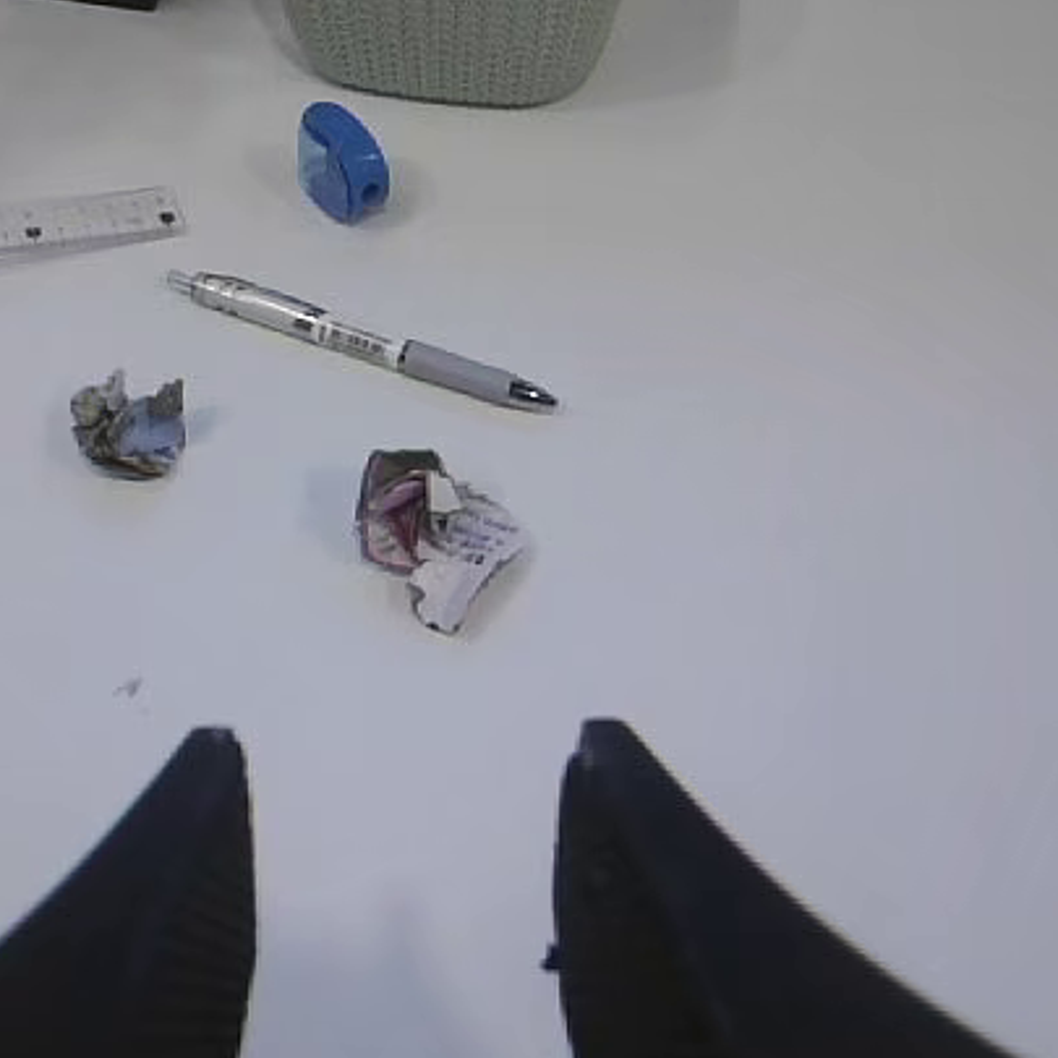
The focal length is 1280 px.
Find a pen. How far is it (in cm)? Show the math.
Pixel: (228, 293)
Edges: (171, 275), (554, 406)
Span in pixels = sqrt((554 - 171)^2 + (406 - 275)^2) = 405 px
Real span ≈ 15.1 cm
Depth = focal length * real span / span in pixels = 1280 * 15.1 / 405 = 47.7 cm
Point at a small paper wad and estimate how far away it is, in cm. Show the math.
Pixel: (432, 529)
Edges: (363, 481), (486, 584)
Span in pixels = sqrt((486 - 363)^2 + (584 - 481)^2) = 160 px
Real span ≈ 4.8 cm
Depth = focal length * real span / span in pixels = 1280 * 4.8 / 160 = 38.4 cm
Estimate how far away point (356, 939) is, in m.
0.329
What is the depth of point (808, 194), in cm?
50.6
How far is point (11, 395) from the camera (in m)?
0.441
